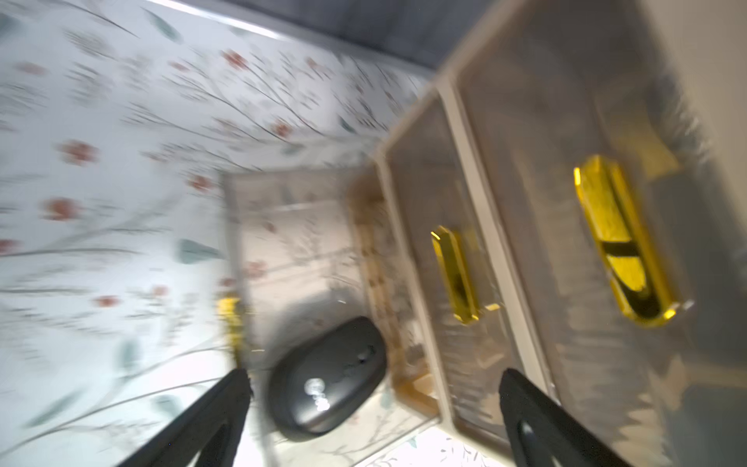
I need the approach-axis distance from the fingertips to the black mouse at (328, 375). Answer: About 6.7 cm, forward only.
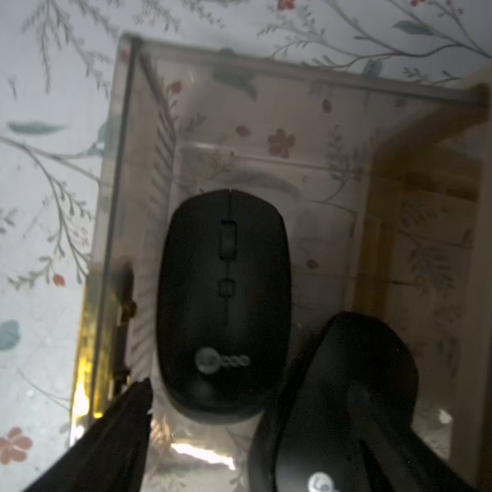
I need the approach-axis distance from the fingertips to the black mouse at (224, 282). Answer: About 3.4 cm, forward only.
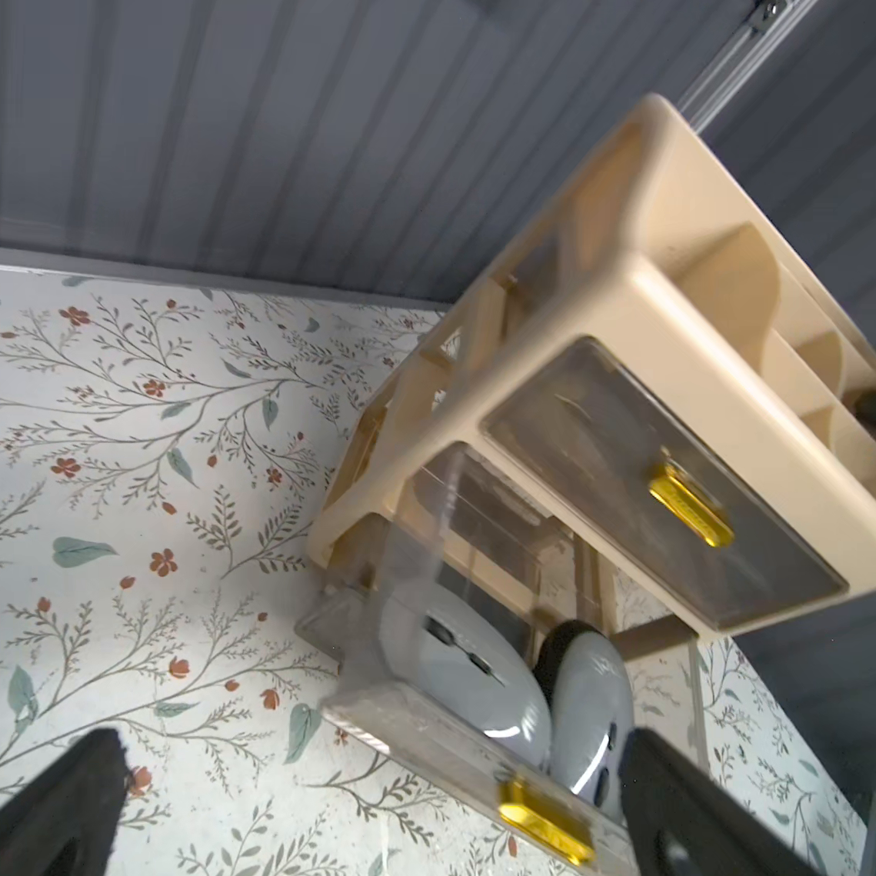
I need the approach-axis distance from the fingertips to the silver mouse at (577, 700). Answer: About 12.1 cm, forward only.
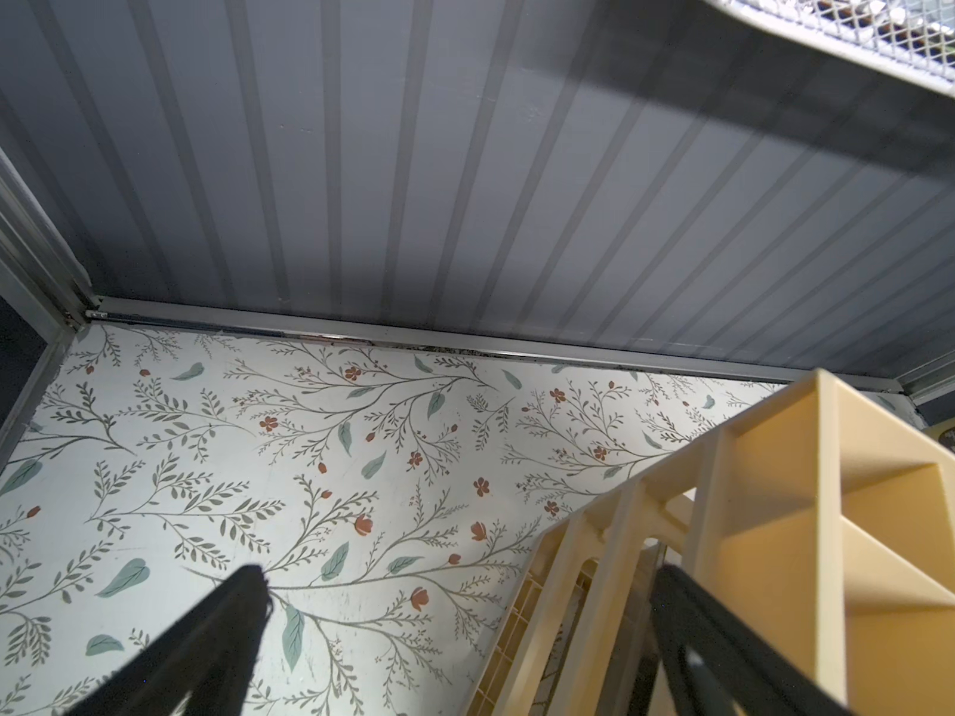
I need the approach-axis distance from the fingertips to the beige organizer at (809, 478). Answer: About 4.5 cm, forward only.
